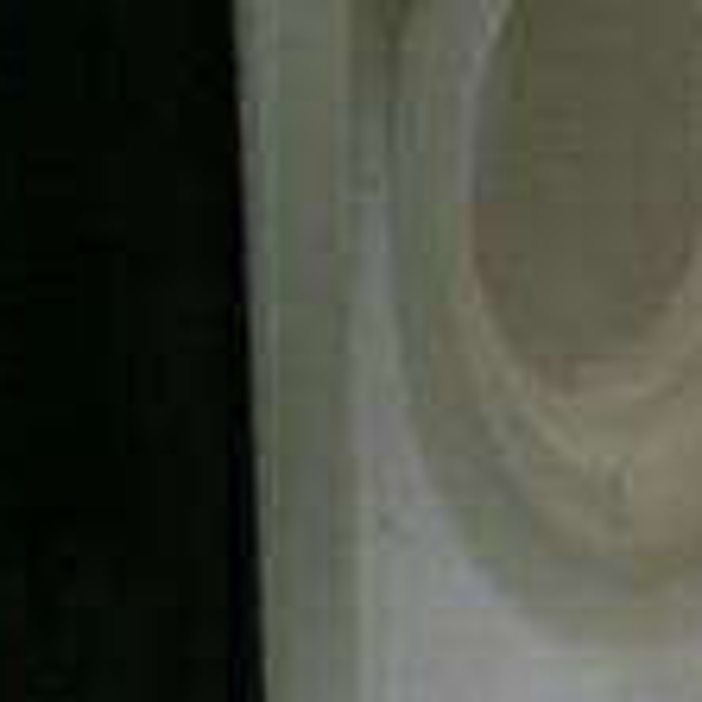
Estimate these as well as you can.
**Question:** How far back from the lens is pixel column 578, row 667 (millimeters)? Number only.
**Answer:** 104

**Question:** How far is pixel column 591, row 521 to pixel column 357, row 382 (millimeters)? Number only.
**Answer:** 25

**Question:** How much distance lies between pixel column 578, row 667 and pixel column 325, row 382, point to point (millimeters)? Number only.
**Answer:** 32

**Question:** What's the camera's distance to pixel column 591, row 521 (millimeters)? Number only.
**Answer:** 98

